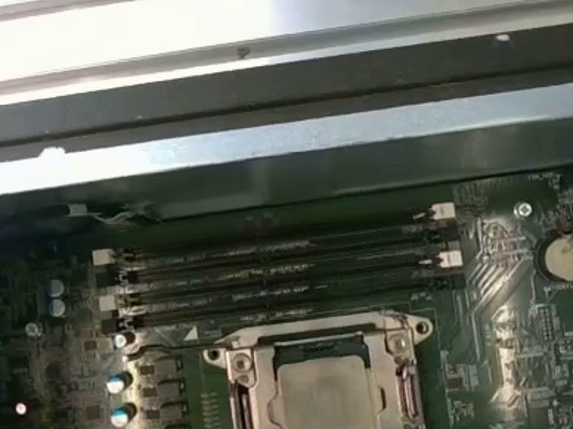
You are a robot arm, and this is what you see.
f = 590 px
### Compute the depth of the cpu cover @ [248, 409] in camera coordinates. Round it.
25 cm.

### Compute the depth of the spot at pixel [200, 151] in camera coordinates. Round it.
12 cm.

### Compute the depth of the spot at pixel [408, 34] in camera coordinates. Round it.
30 cm.

### Compute the depth of the spot at pixel [46, 379] in camera coordinates. Round it.
26 cm.

### Compute the depth of the spot at pixel [74, 149] in camera coordinates. Round it.
12 cm.

### Compute the depth of the spot at pixel [426, 269] in camera coordinates. Round it.
26 cm.

### Would you say the spot at pixel [256, 341] lies more than 40 cm from where the camera is? Answer yes or no.
No.

